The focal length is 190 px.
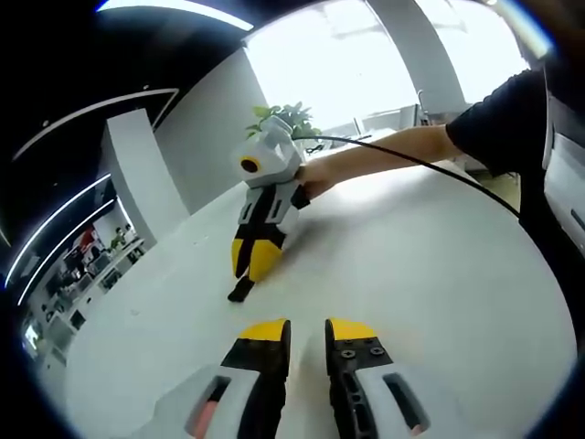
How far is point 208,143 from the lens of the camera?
2412mm

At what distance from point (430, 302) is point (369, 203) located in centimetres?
19.2

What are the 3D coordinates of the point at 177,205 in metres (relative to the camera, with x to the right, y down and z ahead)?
(-1.923, -0.386, 2.573)

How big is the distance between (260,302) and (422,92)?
7.850 ft

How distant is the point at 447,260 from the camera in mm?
131

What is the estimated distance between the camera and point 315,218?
305mm

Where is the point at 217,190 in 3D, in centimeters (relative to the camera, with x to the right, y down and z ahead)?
(-130.6, -61.2, 277.9)

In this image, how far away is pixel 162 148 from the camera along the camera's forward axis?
2.517 m

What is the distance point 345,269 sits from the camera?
0.180 meters

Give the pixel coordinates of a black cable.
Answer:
[437, 168]

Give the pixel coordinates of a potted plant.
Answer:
(284,116)

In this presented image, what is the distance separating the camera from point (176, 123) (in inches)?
90.13

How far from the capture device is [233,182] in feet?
8.804

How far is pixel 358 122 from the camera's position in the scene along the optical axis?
4.126 ft

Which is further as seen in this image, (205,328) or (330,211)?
(330,211)

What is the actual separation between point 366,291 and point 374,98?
2375 millimetres

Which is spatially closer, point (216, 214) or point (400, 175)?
point (400, 175)

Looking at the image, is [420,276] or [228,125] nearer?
[420,276]

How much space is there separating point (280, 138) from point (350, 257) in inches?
6.46
